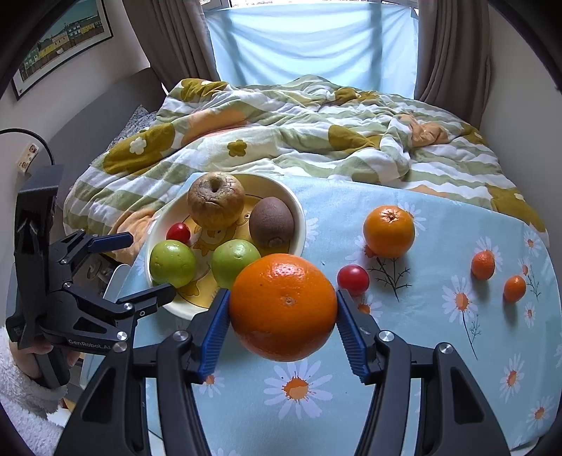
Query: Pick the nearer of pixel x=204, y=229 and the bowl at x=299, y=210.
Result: the bowl at x=299, y=210
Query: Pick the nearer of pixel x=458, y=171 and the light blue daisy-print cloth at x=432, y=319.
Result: the light blue daisy-print cloth at x=432, y=319
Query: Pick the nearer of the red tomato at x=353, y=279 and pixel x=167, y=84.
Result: the red tomato at x=353, y=279
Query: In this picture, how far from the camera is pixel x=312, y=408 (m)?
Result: 0.154 m
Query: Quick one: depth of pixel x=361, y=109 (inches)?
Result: 30.3 in
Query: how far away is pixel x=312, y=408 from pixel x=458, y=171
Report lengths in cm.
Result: 78.7 cm
